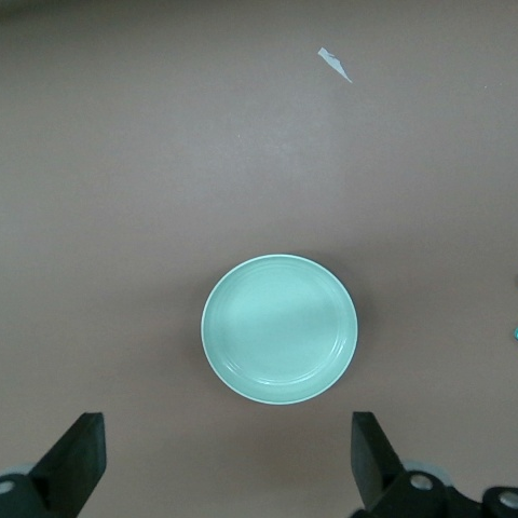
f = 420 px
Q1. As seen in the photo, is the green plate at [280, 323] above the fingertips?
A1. yes

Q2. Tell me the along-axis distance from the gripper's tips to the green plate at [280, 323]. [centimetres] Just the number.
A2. 38.2

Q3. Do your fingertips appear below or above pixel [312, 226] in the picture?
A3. below

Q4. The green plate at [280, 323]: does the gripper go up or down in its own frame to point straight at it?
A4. down

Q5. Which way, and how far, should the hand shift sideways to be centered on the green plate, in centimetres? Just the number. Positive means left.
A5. -4.1

